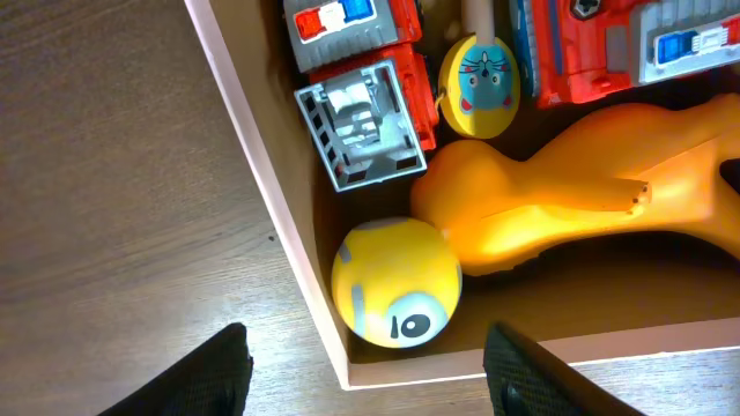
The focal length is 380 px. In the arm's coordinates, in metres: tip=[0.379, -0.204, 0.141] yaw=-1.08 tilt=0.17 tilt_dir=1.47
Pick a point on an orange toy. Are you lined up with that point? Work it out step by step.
Orange toy: at (622, 177)
Where the gripper would land: (395, 215)
Gap right in the picture ≈ 0.093 m
Gap up in the picture ≈ 0.024 m
Picture right, in the arm's axes = (cos(yaw), sin(yaw)) = (cos(-1.08), sin(-1.08)) = (0.471, -0.882)
Picture up, in the arm's axes = (-sin(yaw), cos(yaw)) = (0.882, 0.471)
Move = gap right × picture right + gap up × picture up = 0.093 × (0.471, -0.882) + 0.024 × (0.882, 0.471) = (0.065, -0.071) m
Target = tip + move = (0.379, -0.204) + (0.065, -0.071) = (0.444, -0.275) m
Length of the move = √(0.065² + (-0.071)²) = 0.096 m
Lined up (within 0.02 m)? 0.096 ≥ 0.02, so no
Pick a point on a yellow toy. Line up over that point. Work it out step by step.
Yellow toy: at (397, 276)
Where the gripper would land: (395, 215)
Gap right in the picture ≈ 0.003 m
Gap up in the picture ≈ -0.020 m
Picture right, in the arm's axes = (cos(yaw), sin(yaw)) = (cos(-1.08), sin(-1.08)) = (0.471, -0.882)
Picture up, in the arm's axes = (-sin(yaw), cos(yaw)) = (0.882, 0.471)
Move = gap right × picture right + gap up × picture up = 0.003 × (0.471, -0.882) + (-0.020) × (0.882, 0.471) = (-0.016, -0.012) m
Target = tip + move = (0.379, -0.204) + (-0.016, -0.012) = (0.363, -0.216) m
Length of the move = √((-0.016)² + (-0.012)²) = 0.02000 m
Already lined up (within 0.02 m)? 0.02000 ≥ 0.02, so no
